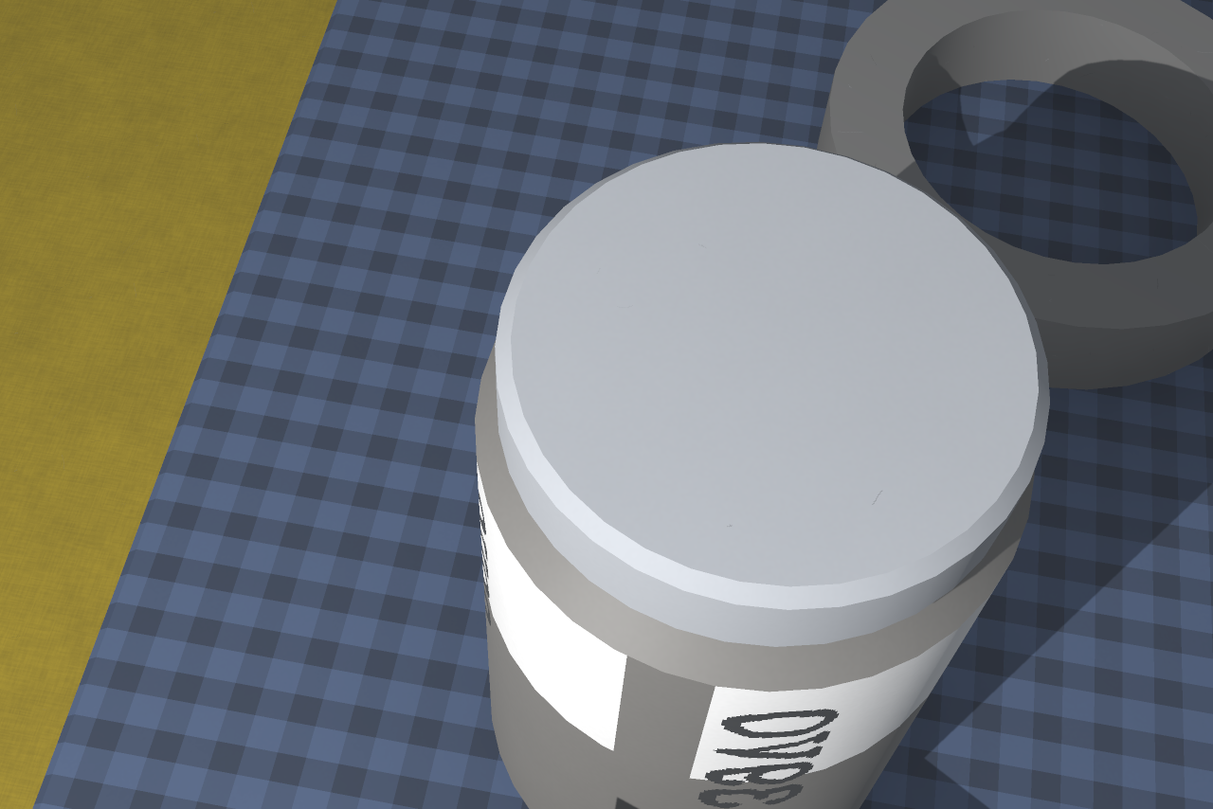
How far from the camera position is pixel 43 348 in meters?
1.420

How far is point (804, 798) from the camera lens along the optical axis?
23.5 centimetres

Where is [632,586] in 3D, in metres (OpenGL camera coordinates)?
(0.003, -0.022, -0.184)

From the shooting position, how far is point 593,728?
221 millimetres

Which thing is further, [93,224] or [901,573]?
[93,224]

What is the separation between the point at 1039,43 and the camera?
0.381m

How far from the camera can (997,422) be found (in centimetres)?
19.0

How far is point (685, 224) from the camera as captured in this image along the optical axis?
0.204 m

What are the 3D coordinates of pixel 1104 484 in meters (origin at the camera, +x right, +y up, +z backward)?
(0.107, -0.017, -0.331)

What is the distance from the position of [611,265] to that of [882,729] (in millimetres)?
78

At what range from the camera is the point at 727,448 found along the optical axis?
18.6cm

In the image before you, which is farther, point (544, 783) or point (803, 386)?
point (544, 783)

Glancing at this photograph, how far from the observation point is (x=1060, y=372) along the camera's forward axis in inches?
13.32

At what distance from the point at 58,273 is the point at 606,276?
137.3 cm

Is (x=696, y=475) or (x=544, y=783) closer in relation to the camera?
(x=696, y=475)

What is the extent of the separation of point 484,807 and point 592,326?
129mm

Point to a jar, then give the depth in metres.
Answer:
(744,478), 0.184 metres

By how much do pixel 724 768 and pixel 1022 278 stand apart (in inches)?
6.07
